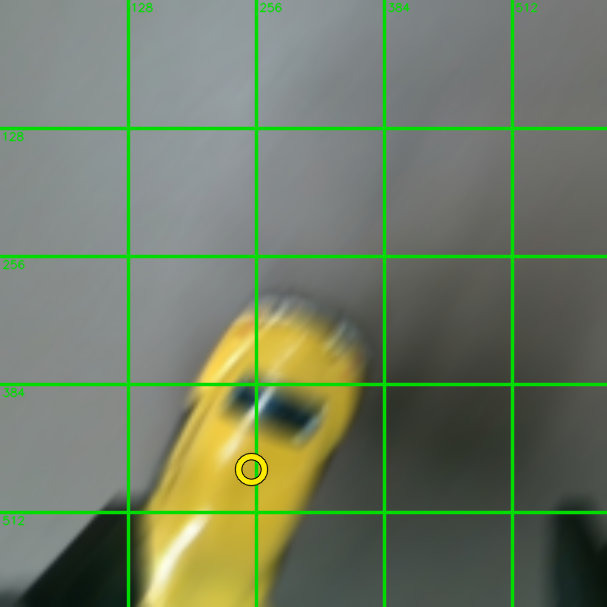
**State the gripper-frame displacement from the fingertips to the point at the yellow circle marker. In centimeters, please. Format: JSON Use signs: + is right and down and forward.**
{"right_cm": -2.7, "down_cm": -0.5, "forward_cm": 1.9}

